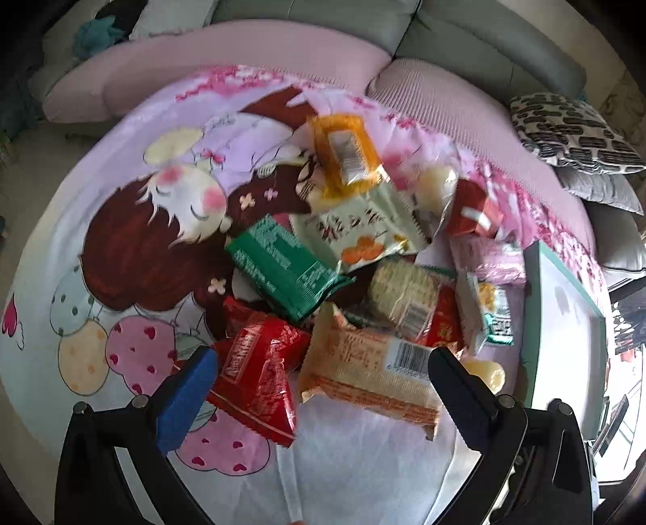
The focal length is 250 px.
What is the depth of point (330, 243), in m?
0.175
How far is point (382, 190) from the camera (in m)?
0.191
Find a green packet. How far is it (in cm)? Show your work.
Position in the image: (294, 281)
Opposite edges: (247, 229), (323, 301)
Span in the image = √((323 − 247)² + (301 − 229)²) = 105 px
Actual span ≈ 7.0 cm
Distance = focal length × actual span / span in the image = 250 × 7.0 / 105 = 16.7 cm
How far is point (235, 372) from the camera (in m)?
0.108
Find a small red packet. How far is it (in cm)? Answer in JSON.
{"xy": [476, 214], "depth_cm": 18.4}
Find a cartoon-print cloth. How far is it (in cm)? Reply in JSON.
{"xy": [124, 276], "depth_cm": 14.6}
